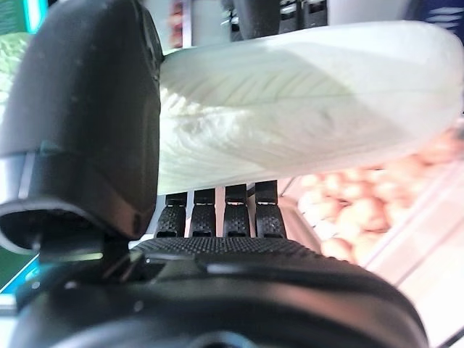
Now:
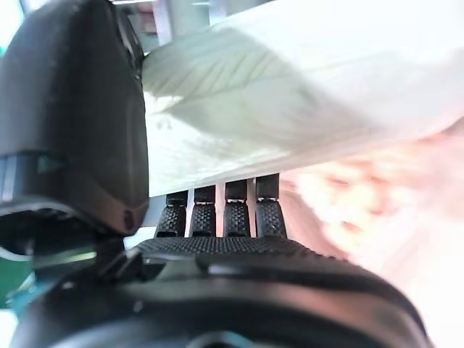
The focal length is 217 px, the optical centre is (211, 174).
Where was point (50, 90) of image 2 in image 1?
moved
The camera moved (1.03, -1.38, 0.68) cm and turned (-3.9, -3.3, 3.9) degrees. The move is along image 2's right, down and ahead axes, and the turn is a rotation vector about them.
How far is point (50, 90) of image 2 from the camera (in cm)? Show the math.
Match in image 1: it moved, so can't triangulate
Estimated depth ≈ 5.0 cm
